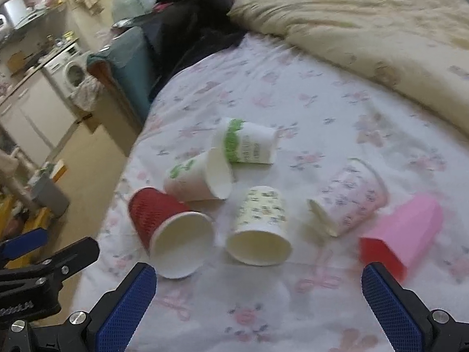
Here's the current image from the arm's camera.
(1) Could you check which is nearer to the camera, the pink faceted cup at column 407, row 232 or the red ribbed cup at column 159, row 216?
Solution: pink faceted cup
(2) What length does the yellowish patterned cup at column 263, row 224 have (centimetres)? Leave out the unit.
Solution: 8.8
(3) Please give distance of the red ribbed cup at column 159, row 216 from the pink faceted cup at column 407, row 232. I need it in centimetres. Leave out the unit.
Solution: 25.3
(4) In this image, is the yellowish patterned cup at column 263, row 224 narrower than 3 centimeters?
Solution: nope
(5) Say the depth of the pink-patterned white cup at column 350, row 199. I need it in centimetres. Leave out the unit.
Solution: 24.3
